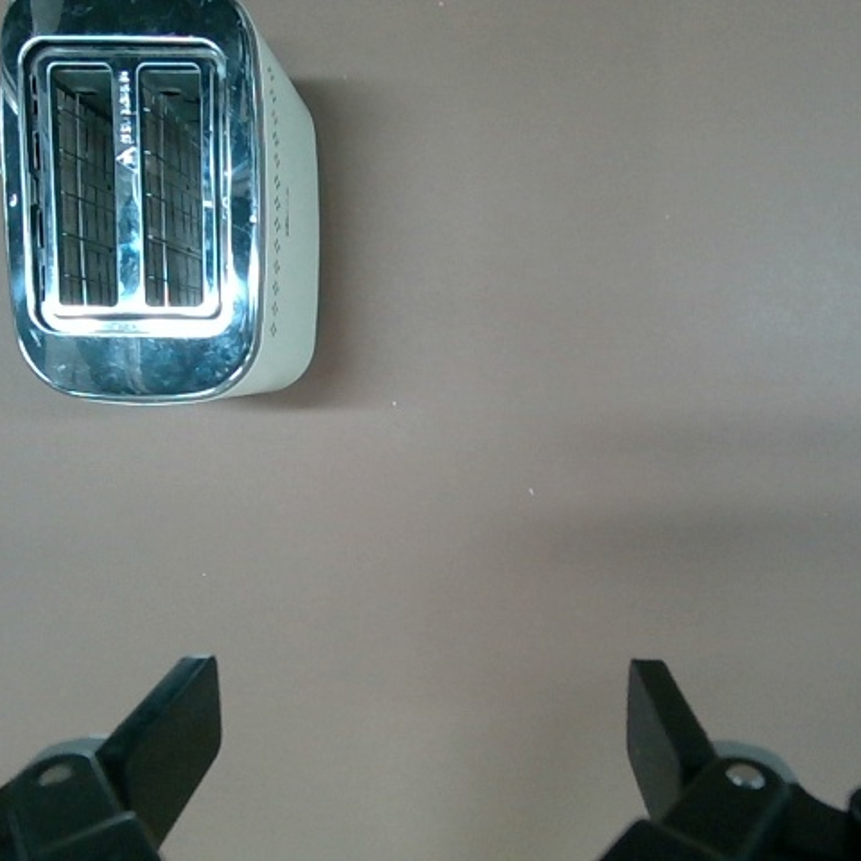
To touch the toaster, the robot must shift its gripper 185 mm to the left, 234 mm up and 291 mm forward.
